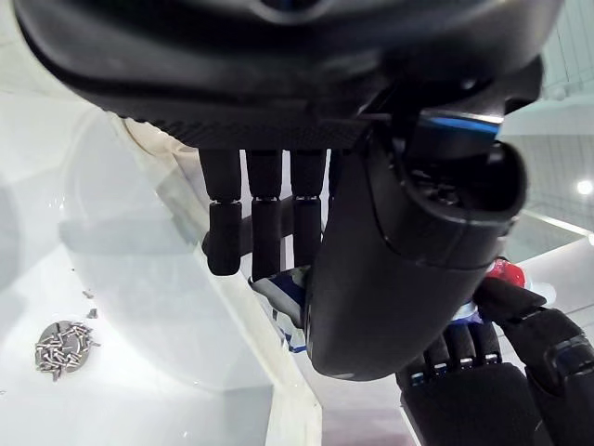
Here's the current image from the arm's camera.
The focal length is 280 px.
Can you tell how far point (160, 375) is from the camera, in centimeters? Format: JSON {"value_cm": 41.2}
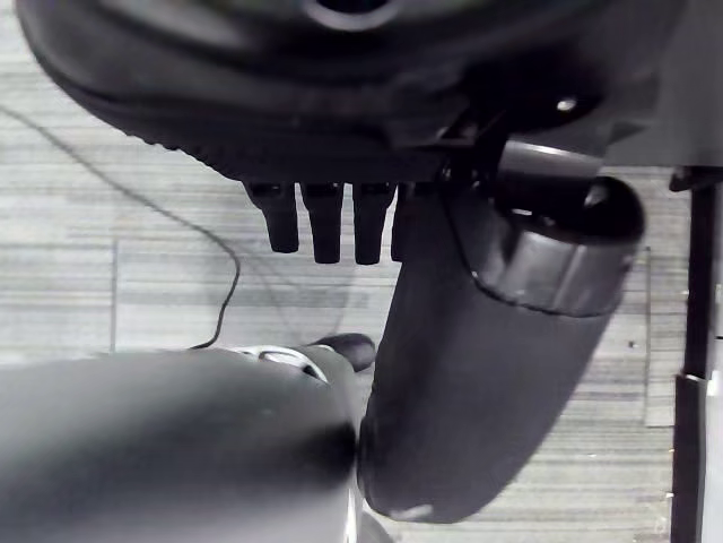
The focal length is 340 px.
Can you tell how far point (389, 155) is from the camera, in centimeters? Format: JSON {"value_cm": 6.4}
